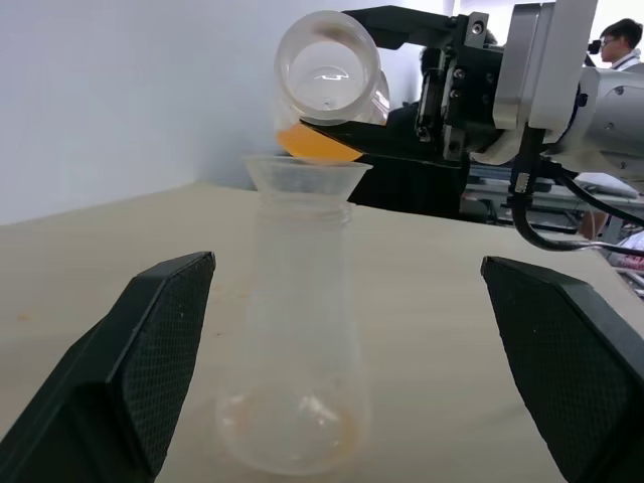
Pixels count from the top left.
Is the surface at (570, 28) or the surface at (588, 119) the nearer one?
The surface at (570, 28).
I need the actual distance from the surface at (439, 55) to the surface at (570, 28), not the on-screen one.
Close to 61 mm.
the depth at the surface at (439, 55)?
204 mm, roughly.
